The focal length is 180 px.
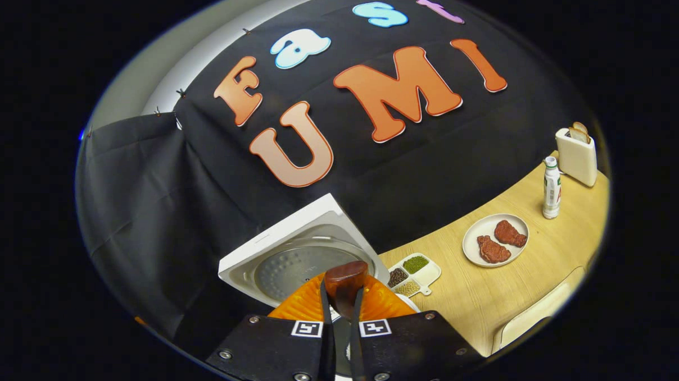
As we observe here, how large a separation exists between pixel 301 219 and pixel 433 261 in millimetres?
478

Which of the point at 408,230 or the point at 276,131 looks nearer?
the point at 276,131

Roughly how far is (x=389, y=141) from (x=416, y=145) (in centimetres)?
9.3

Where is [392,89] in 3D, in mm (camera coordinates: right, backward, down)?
(170, -476, -369)

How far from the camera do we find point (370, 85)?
19.06 inches

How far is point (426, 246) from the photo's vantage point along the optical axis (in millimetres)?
553

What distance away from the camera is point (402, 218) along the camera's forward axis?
667 mm

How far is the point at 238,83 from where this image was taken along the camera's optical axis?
55.5cm

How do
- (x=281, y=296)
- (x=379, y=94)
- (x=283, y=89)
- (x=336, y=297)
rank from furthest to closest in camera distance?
1. (x=283, y=89)
2. (x=379, y=94)
3. (x=281, y=296)
4. (x=336, y=297)

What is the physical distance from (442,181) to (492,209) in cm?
23.2

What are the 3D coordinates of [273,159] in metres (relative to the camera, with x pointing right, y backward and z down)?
(-0.266, -0.684, -0.144)

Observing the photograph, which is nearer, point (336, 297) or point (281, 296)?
point (336, 297)

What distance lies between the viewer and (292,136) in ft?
2.042

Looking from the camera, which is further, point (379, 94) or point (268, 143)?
point (268, 143)

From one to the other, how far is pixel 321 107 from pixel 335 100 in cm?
5.5

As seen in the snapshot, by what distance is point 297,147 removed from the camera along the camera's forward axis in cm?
63.8

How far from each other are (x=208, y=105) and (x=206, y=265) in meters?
0.837

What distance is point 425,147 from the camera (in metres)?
0.537

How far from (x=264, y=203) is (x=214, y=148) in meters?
0.413

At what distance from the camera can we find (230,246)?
65.4 centimetres

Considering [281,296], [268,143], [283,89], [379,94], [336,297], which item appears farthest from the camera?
[268,143]

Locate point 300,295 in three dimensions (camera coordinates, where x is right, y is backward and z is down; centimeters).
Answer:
(-2.3, -8.7, 7.0)

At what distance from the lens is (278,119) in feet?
1.969
